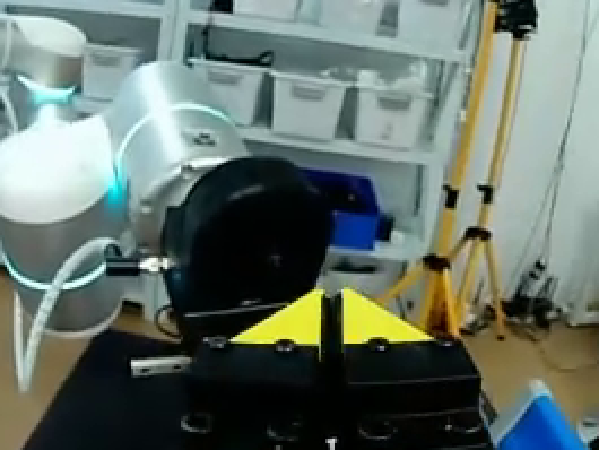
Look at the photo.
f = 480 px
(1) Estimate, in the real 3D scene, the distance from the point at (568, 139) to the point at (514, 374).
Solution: Looks like 4 ft.
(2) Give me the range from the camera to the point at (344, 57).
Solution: 7 ft or so.
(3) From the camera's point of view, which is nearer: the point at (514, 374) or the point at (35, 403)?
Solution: Pretty sure it's the point at (35, 403).
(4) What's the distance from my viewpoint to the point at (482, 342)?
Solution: Approximately 8 ft.
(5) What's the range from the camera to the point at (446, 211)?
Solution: 6 ft or so.
